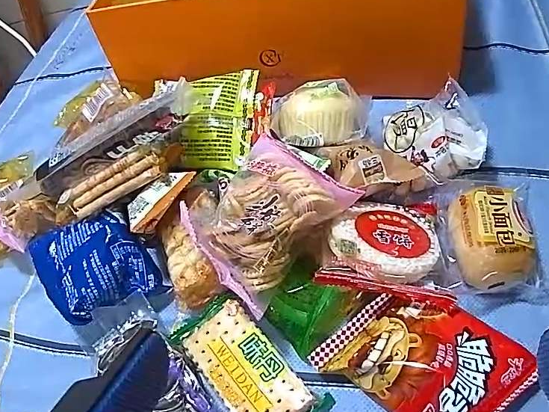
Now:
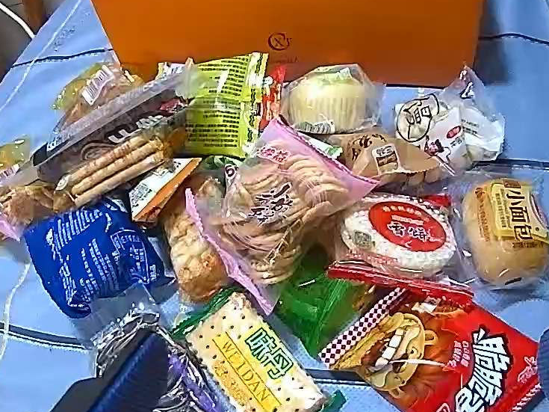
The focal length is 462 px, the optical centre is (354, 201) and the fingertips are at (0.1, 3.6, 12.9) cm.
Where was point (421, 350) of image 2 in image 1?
[405, 352]
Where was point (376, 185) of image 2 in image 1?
[362, 194]
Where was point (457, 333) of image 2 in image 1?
[441, 335]
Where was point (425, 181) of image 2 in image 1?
[411, 190]
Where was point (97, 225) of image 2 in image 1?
[97, 237]
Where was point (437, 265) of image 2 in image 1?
[421, 270]
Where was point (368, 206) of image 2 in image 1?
[355, 215]
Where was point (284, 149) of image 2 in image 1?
[273, 162]
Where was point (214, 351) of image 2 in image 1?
[209, 356]
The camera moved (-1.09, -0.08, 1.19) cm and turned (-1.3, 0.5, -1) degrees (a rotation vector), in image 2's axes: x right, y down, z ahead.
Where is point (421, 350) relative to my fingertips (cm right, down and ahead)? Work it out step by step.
In image 1: (405, 352)
Lens distortion: small
Without the rotation = (405, 352) rotated by (1.3, -0.5, 1) degrees = (398, 341)
Shift in x = 398 - 421 = -23 px
Pixels from centre = 398 - 354 = 44 px
Depth = (focal length * move right - pixels from centre * move ahead) / shift = (462 * (-1.09) - 44 * 1.19) / (-23) = (-503.58 - 52.36) / (-23) = -555.94 / (-23) = 24.2 cm
Right of the camera ~ 3.7 cm
Down from the camera ~ 8.1 cm
From the fingertips = (right, down, depth) - fingertips = (3.7, 8.1, 24.2) - (0.1, 3.6, 12.9) = (3.6, 4.5, 11.3) cm
Is that point where the fingertips would close? no
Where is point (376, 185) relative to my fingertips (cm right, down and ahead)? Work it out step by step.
In image 1: (362, 194)
Lens distortion: small
Without the rotation = (362, 194) rotated by (1.3, -0.5, 1) degrees = (358, 184)
Shift in x = 358 - 376 = -18 px
Pixels from centre = 358 - 354 = 4 px
Depth = (focal length * move right - pixels from centre * move ahead) / shift = (462 * (-1.09) - 4 * 1.19) / (-18) = (-503.58 - 4.76) / (-18) = -508.34 / (-18) = 28.2 cm
Right of the camera = (x - centre x) * depth / focal length = (376 - 354) * 28.2 / 462 = 1.3 cm
Down from the camera = (y - centre y) * depth / focal length = (185 - 201) * 28.2 / 462 = -1.0 cm
From the fingertips = (right, down, depth) - fingertips = (1.3, -1.0, 28.2) - (0.1, 3.6, 12.9) = (1.2, -4.6, 15.3) cm
Is that point where the fingertips would close? no
